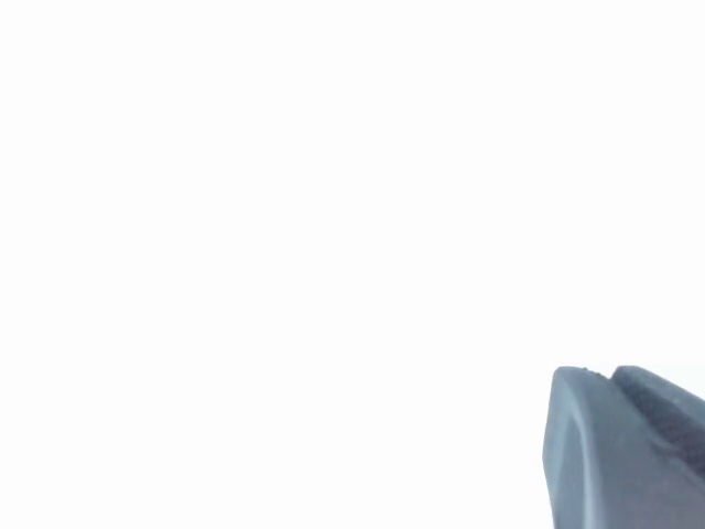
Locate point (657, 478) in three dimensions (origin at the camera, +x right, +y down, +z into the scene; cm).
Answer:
(3.4, 2.2, 7.3)

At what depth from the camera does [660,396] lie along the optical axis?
0.097 metres

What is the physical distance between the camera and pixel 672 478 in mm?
74

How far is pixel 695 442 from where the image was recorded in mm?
87

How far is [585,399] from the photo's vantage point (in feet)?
0.320

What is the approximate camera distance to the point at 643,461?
78mm

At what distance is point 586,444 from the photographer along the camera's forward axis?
0.090 meters

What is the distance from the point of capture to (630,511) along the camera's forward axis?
66 millimetres

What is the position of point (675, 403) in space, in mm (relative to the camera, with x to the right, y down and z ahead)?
(46, 17, 94)

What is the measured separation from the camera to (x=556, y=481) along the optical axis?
110mm

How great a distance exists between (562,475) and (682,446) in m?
0.025

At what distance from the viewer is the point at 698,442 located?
87 millimetres

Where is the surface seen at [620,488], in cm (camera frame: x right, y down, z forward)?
(2.9, 2.2, 7.1)
